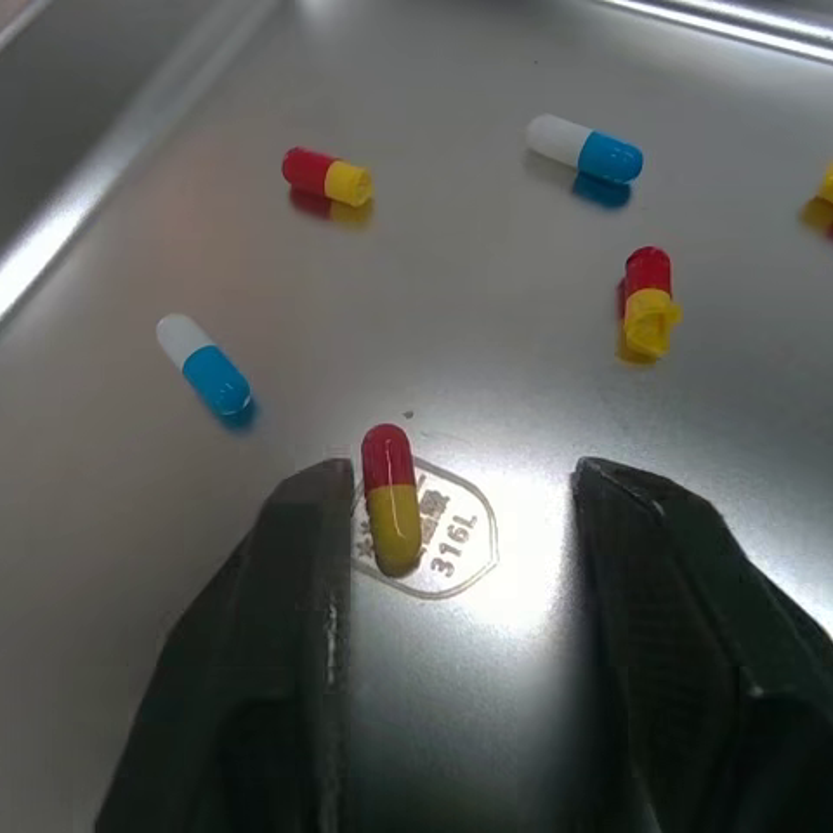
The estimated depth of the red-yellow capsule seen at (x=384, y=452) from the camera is 0.10 metres.
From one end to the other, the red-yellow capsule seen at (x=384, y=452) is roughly 0.02 metres.
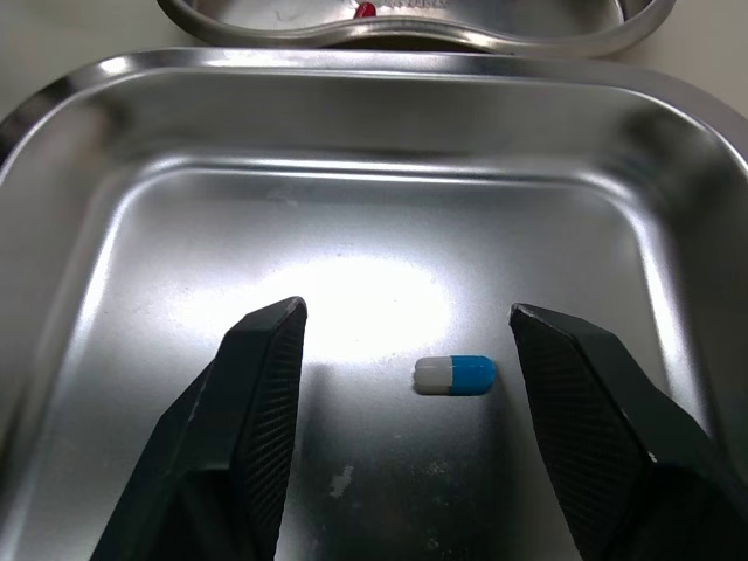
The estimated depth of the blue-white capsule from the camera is 0.12 metres.
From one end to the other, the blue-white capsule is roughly 0.02 metres.
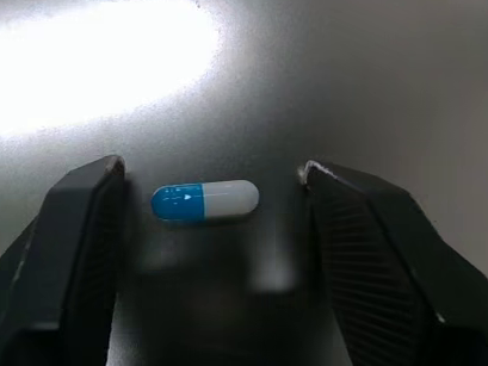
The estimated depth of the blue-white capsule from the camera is 0.10 metres.
